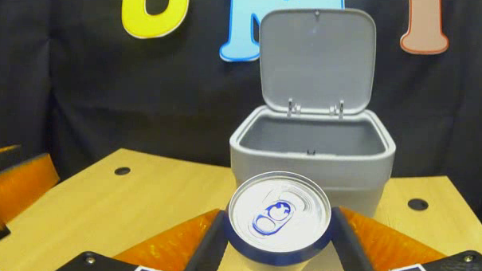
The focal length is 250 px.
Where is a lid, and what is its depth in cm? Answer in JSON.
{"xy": [315, 43], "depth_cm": 39.5}
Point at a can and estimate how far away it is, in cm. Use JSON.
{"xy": [280, 206], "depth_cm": 13.7}
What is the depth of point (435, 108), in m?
0.613
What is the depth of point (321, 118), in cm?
43.7
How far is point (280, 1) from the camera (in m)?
0.594
